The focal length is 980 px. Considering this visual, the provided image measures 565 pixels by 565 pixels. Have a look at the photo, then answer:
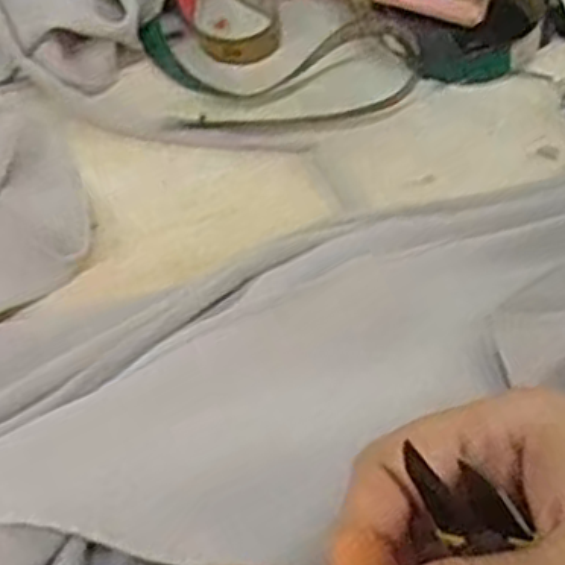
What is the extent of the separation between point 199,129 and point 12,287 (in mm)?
121

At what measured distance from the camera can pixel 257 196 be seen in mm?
435

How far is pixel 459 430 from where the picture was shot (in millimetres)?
228

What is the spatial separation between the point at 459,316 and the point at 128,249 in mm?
143

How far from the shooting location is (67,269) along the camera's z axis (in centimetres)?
40.3

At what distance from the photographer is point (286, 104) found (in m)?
0.470

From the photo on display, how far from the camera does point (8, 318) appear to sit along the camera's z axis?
388mm

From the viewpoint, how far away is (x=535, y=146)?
1.497ft

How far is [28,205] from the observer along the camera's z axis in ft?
1.383

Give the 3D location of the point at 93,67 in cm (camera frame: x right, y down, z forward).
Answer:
(-8.7, -10.0, 47.3)

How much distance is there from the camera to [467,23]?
0.495 metres

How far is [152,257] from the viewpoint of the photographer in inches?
16.32

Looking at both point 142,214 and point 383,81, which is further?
point 383,81

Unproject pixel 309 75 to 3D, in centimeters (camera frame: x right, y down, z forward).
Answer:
(1.3, -10.0, 47.7)

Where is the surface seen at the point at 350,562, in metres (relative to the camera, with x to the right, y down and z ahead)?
(0.015, 0.062, 0.216)

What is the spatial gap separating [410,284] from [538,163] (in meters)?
0.122

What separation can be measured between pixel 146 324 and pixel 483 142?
18.3cm

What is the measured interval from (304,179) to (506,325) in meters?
0.130

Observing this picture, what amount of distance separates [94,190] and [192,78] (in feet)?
0.260
